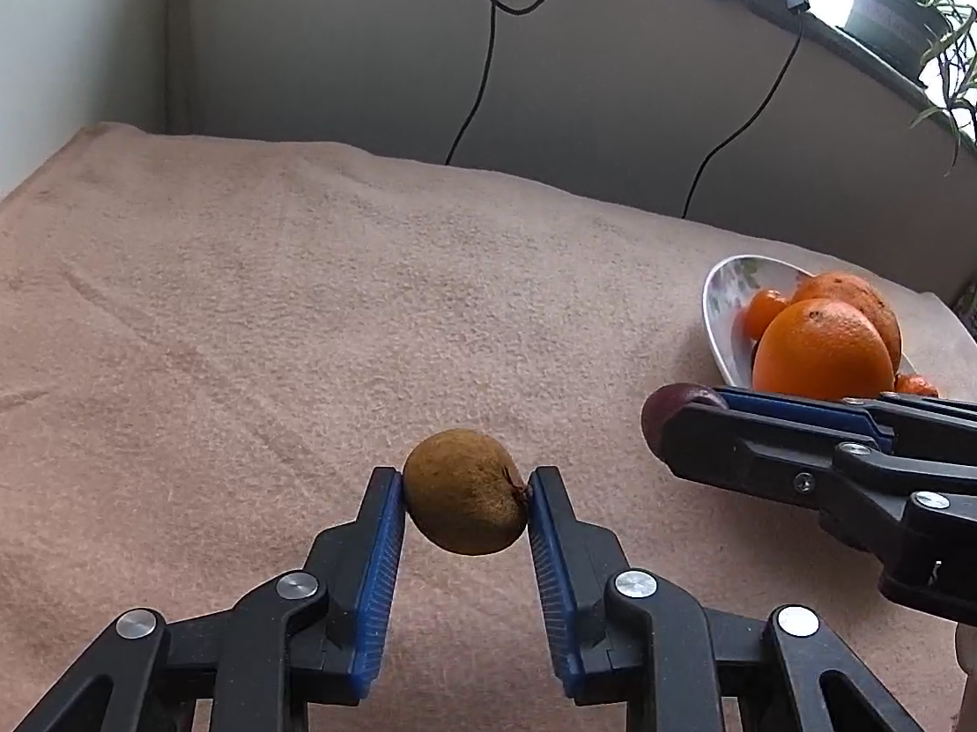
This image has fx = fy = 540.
How much is the width of the small yellow-brown fruit located at (464,491)? Give it in mm. A rough figure will do.
25 millimetres
Give me the depth of the small dark purple fruit located at (675,395). Give it in mm. A rough figure will do.
132 millimetres
How far is the small dark purple fruit located at (675,395) away from the small yellow-brown fruit located at (464,491)? Give it in mm. A rough figure will do.
61 millimetres
